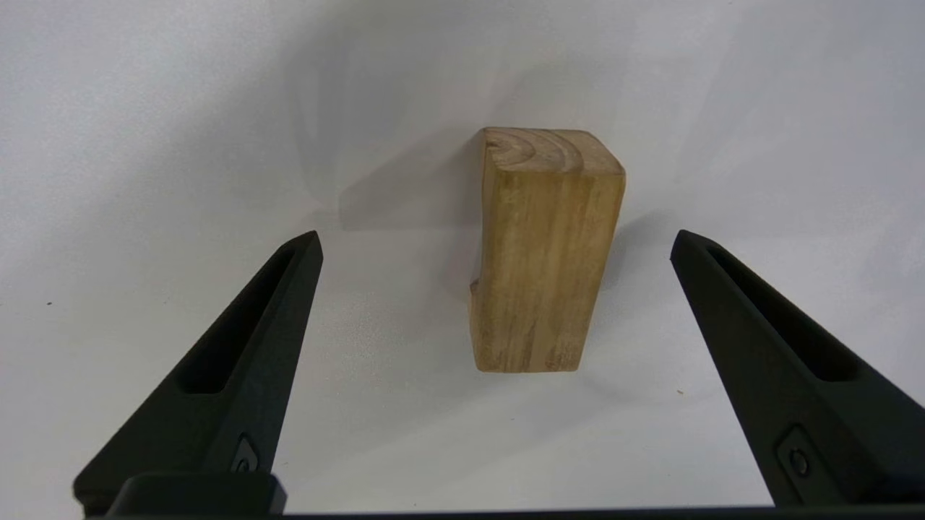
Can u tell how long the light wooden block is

0.065 meters

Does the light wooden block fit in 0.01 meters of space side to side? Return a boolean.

False

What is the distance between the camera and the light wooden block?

0.098 meters

